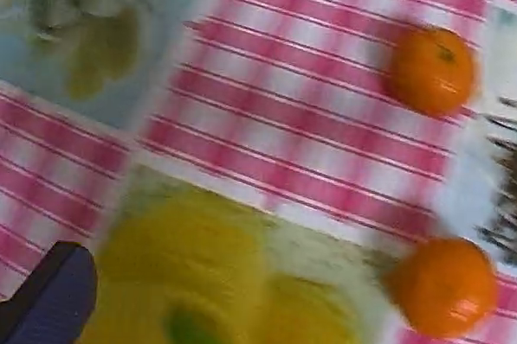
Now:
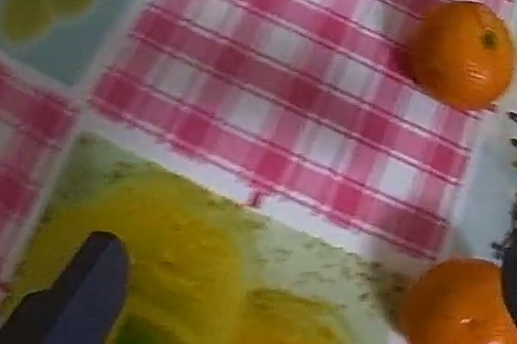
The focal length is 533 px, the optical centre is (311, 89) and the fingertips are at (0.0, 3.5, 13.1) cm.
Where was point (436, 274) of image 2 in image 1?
[415, 250]
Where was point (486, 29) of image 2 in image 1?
[444, 48]
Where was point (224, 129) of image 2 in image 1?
[243, 152]
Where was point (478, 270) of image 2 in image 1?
[457, 248]
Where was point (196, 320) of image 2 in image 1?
[227, 303]
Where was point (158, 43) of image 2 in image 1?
[187, 92]
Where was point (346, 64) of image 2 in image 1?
[339, 92]
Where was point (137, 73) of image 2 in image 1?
[172, 117]
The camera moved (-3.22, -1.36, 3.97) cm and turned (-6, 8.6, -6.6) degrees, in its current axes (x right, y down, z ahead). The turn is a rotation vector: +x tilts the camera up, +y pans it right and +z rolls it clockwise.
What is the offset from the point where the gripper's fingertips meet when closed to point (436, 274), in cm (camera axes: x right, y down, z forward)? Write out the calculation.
Match in image 1: (415, 250)
Lens distortion: large, but it mostly cancels out here
Without the rotation = (415, 250) rotated by (6, -8.6, 6.6) degrees = (317, 195)
Shift in x = 317 - 436 = -119 px
Pixels from centre = 317 - 311 = 6 px
Depth = (focal length · move right - pixels from centre · move ahead) / shift = (533 · (-3.22) - 6 · 3.97) / (-119) = (-1716.26 - 23.82) / (-119) = -1740.08 / (-119) = 14.6 cm
Right of the camera ≈ 3.6 cm
Down from the camera ≈ 5.4 cm
Offset = (right, down, depth) - fingertips = (3.6, 5.4, 14.6) - (0.0, 3.5, 13.1) = (3.6, 1.9, 1.5) cm
Between the fingers? no
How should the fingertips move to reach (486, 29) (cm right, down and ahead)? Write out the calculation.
Match in image 1: (444, 48)
Lens distortion: small
Without the rotation = (444, 48) rotated by (6, -8.6, 6.6) degrees = (370, 4)
Shift in x = 370 - 486 = -116 px
Pixels from centre = 370 - 311 = 59 px
Depth = (focal length · move right - pixels from centre · move ahead) / shift = (533 · (-3.22) - 59 · 3.97) / (-116) = (-1716.26 - 234.23) / (-116) = -1950.49 / (-116) = 16.8 cm
Right of the camera ≈ 5.7 cm
Down from the camera ≈ -2.0 cm
Offset = (right, down, depth) - fingertips = (5.7, -2.0, 16.8) - (0.0, 3.5, 13.1) = (5.7, -5.5, 3.7) cm
Between the fingers? no
